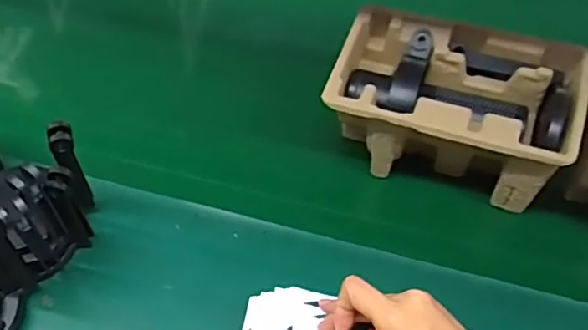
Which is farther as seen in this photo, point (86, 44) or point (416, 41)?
point (86, 44)

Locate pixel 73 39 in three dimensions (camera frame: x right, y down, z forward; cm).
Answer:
(-50.5, -28.0, 135.8)

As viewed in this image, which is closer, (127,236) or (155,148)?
(127,236)

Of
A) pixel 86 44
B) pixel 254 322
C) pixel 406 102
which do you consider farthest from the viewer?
pixel 86 44

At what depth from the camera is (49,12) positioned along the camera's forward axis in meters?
1.287

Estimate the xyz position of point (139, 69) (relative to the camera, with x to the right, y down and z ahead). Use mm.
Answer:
(-369, -220, 1411)

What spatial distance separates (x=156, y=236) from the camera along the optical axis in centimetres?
59.0

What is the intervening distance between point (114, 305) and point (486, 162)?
38.6 cm

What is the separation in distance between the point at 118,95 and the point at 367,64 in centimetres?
94.5

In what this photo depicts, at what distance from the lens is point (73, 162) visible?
0.542m

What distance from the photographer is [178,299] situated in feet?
1.795

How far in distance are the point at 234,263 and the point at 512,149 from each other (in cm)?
26.7

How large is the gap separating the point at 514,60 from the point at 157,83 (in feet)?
3.153

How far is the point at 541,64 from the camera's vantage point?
0.602 meters

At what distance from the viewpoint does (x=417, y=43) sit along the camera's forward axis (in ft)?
2.029

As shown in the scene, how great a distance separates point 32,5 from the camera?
1238 millimetres

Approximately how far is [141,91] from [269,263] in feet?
3.187

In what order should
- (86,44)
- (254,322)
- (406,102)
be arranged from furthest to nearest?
(86,44) → (406,102) → (254,322)

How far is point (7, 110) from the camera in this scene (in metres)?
1.671

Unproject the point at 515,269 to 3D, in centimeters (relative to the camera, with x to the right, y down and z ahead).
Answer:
(23.0, 11.2, 63.4)

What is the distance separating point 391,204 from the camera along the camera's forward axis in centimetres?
66.8

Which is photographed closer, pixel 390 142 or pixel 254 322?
pixel 254 322

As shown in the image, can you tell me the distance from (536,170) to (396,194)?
0.519ft
